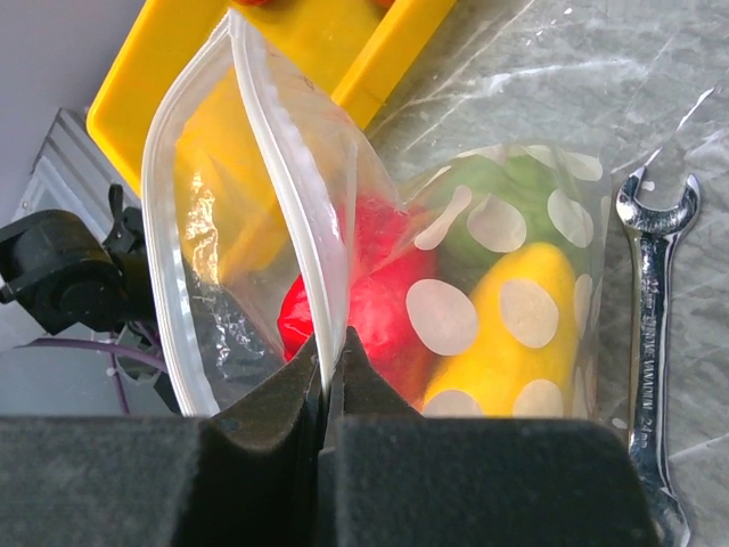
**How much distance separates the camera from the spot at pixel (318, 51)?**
413 mm

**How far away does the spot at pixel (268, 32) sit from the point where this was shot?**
440 mm

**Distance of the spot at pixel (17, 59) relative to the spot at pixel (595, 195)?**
598 mm

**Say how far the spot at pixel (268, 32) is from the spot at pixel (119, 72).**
146 mm

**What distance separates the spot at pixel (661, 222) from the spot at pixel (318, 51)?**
291 mm

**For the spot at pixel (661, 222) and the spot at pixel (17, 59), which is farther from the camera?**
the spot at pixel (17, 59)

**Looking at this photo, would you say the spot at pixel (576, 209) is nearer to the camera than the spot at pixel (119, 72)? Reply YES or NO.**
YES

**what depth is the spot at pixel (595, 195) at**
298 mm

